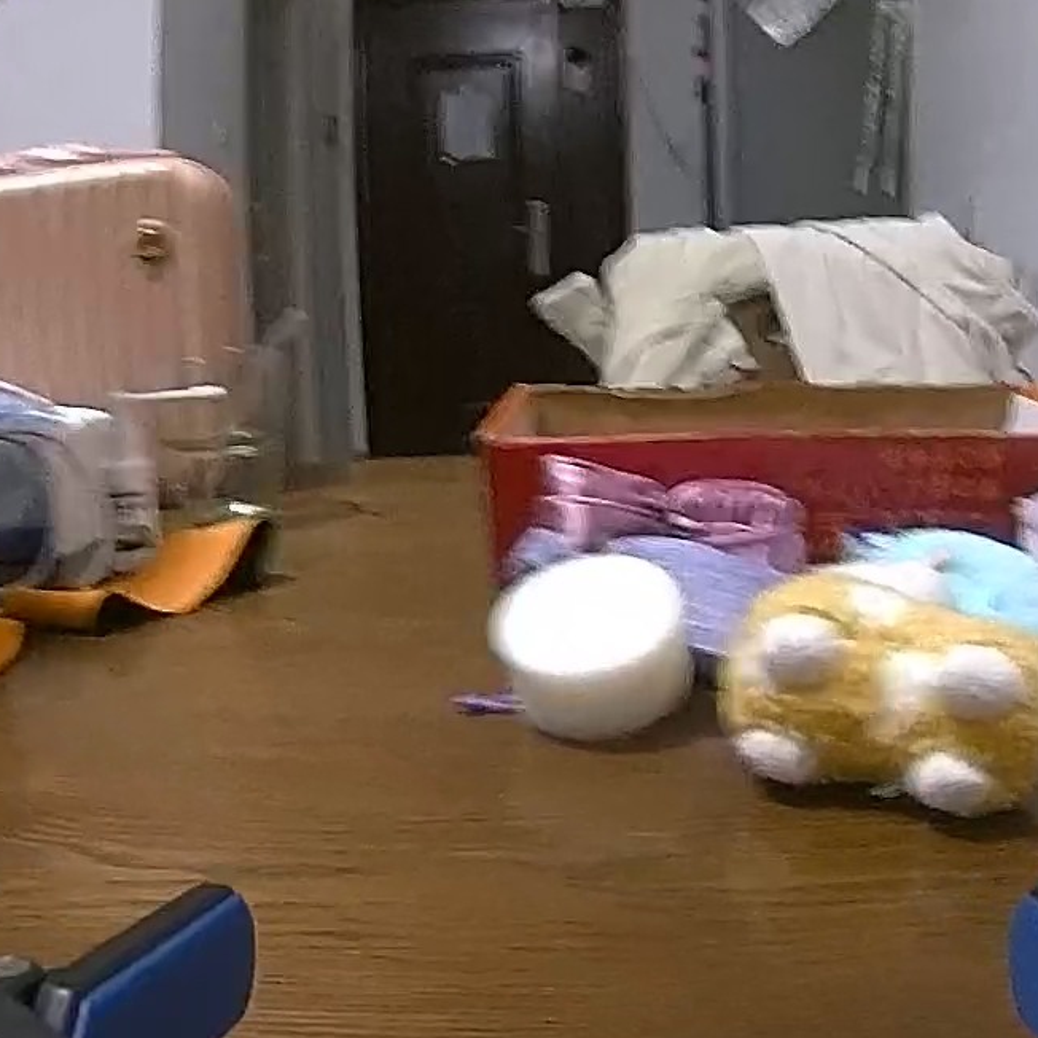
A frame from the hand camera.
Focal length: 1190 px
Turned a quarter turn counterclockwise, would the yellow-and-white plush sit above the white foam cylinder located at (x=591, y=650) in the picture?
yes

Tap the white foam cylinder located at (x=591, y=650) on its side farthest from the yellow-and-white plush. Does it scoot left or right as the camera sees it?
right

Would pulling the pink suitcase located at (x=96, y=269) to the right bring it closer to the centre of the photo?
yes

Would tapping the pink suitcase located at (x=96, y=269) from the left move it closer to the middle of the image?
yes

